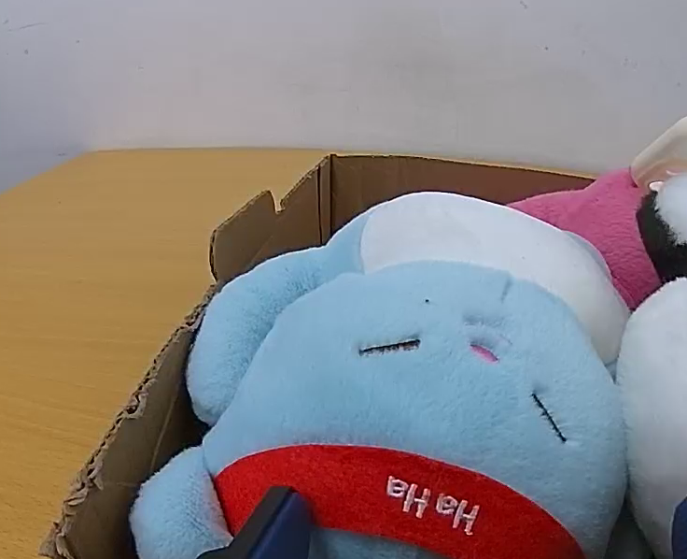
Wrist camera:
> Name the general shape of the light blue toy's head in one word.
Round
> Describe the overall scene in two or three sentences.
An open cardboard box holding several plush toys sits on a wooden table in front of a pale wall. The most prominent toy is light blue with closed eyes and a red band, lying upside down from the camera's view. Parts of pink and white plush toys show at the right, and a dark gripper tip reaches in from the bottom.
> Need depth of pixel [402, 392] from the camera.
12 cm
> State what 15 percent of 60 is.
It is 9.
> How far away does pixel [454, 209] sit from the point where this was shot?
19 cm
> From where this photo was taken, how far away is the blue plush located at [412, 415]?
12 cm
